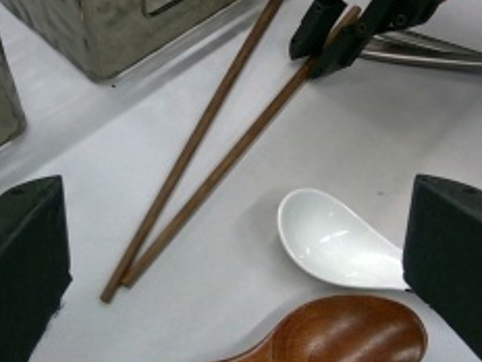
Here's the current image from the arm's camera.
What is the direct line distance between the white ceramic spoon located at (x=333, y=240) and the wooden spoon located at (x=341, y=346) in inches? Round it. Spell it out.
Two inches
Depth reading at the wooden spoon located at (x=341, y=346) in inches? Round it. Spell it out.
Seven inches
